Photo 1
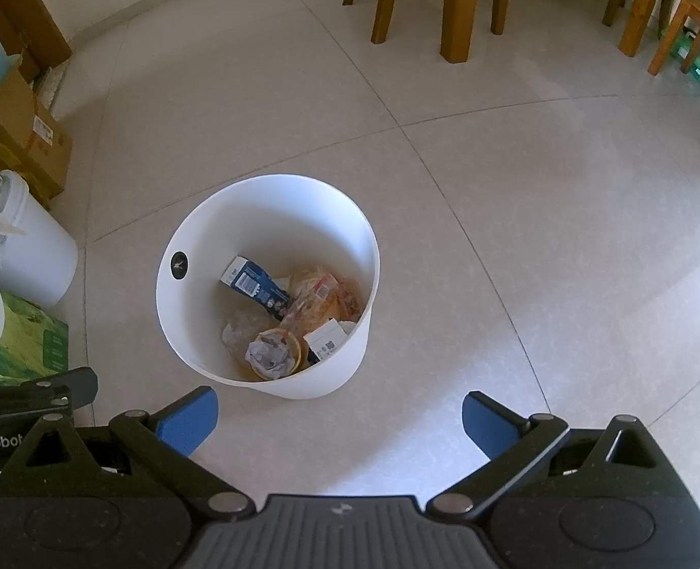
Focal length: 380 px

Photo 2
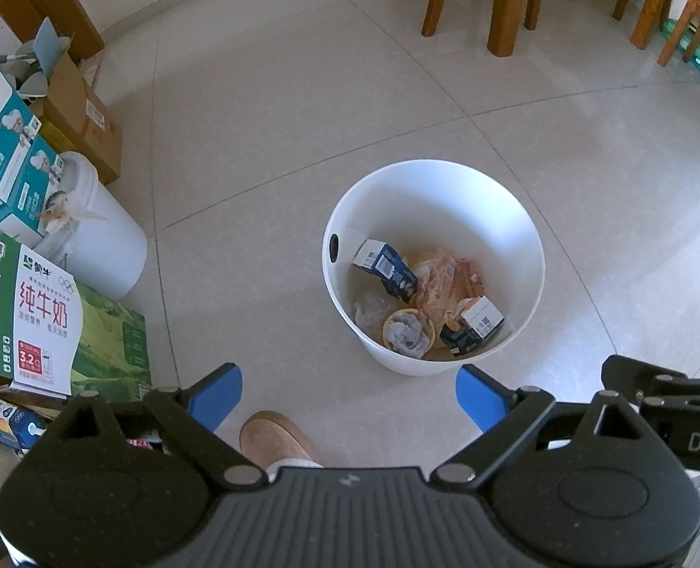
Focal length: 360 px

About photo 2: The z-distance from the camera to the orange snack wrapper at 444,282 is 20.5 in.
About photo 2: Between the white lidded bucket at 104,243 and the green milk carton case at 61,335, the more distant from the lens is the white lidded bucket.
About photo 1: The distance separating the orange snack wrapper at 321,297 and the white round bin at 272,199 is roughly 6.2 in.
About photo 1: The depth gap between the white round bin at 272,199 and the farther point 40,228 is 5.3 in.
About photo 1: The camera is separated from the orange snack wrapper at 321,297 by 21.0 in.
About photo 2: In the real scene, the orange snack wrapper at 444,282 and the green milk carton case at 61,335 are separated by 22.3 in, point to point.
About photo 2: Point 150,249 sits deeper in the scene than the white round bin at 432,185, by 10.5 in.
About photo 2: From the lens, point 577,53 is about 33.1 in away.
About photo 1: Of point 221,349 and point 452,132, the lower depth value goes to point 221,349.
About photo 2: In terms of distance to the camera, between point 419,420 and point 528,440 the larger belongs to point 419,420.
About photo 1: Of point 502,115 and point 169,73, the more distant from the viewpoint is point 169,73.
